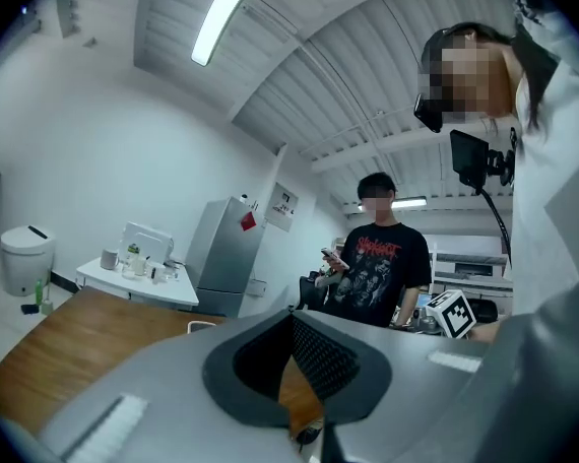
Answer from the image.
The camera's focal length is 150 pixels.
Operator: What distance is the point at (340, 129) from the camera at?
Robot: 1.81 meters.
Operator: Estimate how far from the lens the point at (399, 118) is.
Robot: 1.32 meters.
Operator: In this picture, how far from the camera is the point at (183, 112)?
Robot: 1.44 meters.
